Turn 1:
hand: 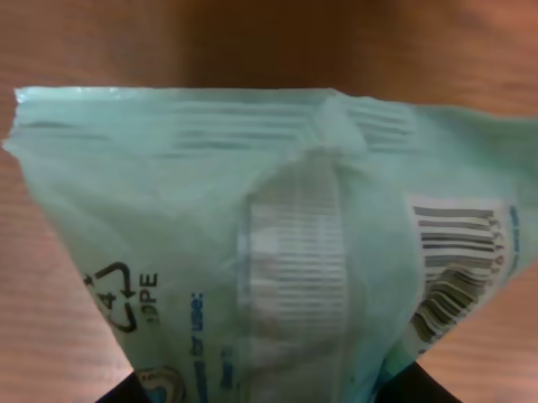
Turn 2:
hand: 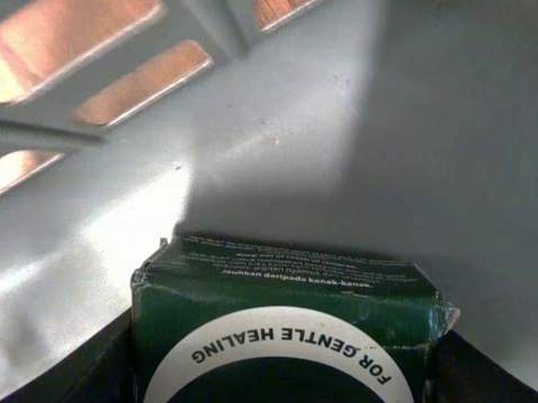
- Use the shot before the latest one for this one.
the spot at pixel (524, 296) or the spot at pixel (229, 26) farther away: the spot at pixel (524, 296)
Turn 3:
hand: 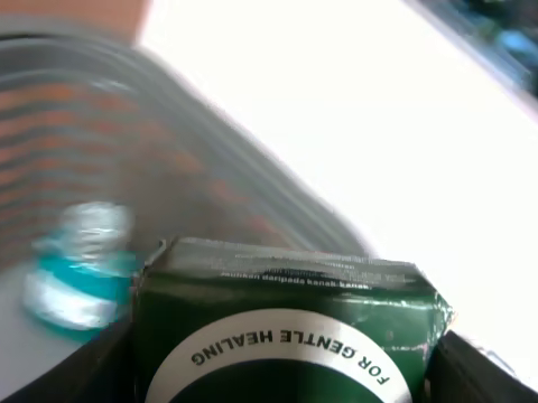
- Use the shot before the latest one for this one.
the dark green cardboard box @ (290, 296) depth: 2.7 inches
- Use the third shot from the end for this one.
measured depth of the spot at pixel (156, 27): 5.0 inches
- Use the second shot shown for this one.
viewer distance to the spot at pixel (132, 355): 3.1 inches
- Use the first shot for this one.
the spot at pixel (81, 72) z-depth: 5.1 inches
